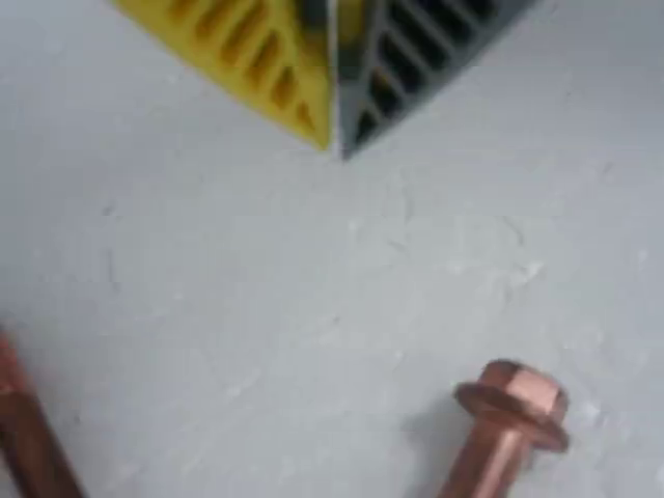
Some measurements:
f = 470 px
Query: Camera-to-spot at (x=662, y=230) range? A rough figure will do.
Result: 205mm.
